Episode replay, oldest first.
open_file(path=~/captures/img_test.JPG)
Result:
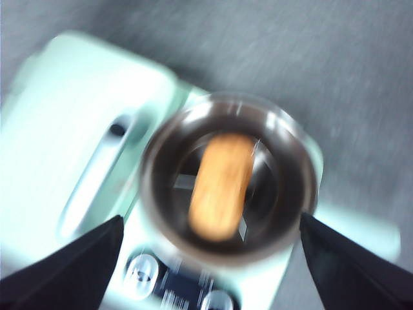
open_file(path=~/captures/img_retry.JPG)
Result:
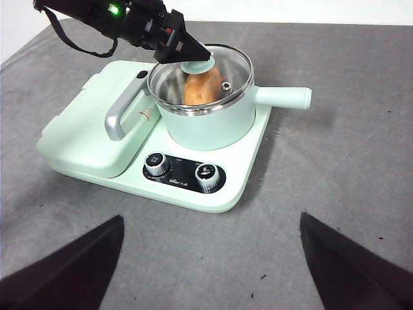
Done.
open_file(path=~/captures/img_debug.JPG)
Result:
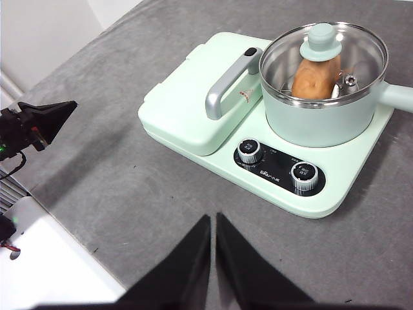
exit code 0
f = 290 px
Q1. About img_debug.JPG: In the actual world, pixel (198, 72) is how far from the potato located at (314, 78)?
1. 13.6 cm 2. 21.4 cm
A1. 2

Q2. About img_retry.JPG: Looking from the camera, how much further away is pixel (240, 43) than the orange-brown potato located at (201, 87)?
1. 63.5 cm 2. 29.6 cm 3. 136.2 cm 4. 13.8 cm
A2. 2

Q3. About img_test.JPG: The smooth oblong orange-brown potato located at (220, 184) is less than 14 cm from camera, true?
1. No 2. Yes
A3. 1

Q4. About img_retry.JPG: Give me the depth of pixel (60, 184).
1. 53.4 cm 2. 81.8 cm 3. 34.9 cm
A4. 1

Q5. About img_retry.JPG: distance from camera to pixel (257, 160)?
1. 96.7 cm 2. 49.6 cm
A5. 2

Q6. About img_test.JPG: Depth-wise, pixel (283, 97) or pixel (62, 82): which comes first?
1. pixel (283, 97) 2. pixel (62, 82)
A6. 2

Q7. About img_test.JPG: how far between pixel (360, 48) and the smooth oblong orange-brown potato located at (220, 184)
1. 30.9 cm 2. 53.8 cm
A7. 1

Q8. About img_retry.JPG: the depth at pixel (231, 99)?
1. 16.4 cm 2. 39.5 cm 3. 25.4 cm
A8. 2

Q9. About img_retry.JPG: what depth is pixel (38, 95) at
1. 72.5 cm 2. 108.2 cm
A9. 1

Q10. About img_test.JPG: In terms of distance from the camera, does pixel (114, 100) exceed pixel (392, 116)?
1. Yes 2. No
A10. 2

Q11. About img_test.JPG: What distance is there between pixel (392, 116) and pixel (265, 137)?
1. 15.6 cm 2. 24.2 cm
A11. 2

